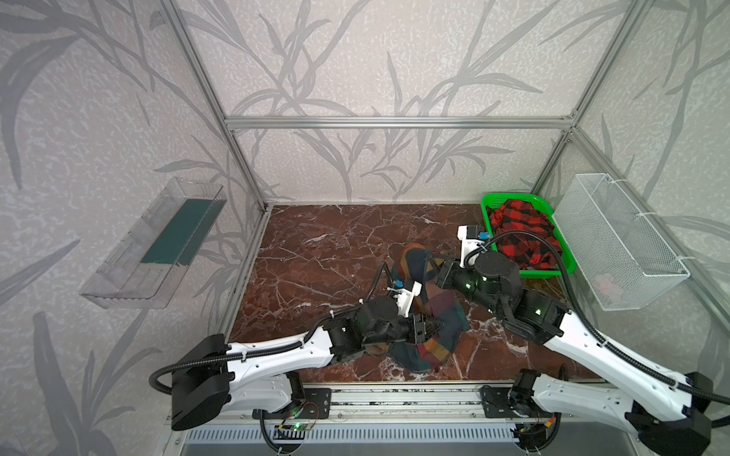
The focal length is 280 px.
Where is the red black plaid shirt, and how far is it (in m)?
(506, 217), 1.104 m
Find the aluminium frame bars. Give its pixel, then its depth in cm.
(577, 140), 97.0 cm
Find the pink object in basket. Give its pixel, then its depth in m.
(605, 282), 0.756 m
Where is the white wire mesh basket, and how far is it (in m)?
(615, 262), 0.806 m
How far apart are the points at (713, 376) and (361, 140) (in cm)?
110.5
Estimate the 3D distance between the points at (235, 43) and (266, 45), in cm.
8.7
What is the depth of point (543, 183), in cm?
116.6
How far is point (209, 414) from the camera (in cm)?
44.3
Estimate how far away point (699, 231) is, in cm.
61.4
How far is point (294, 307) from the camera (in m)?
0.942
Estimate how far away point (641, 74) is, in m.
0.746
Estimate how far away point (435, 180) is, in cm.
120.8
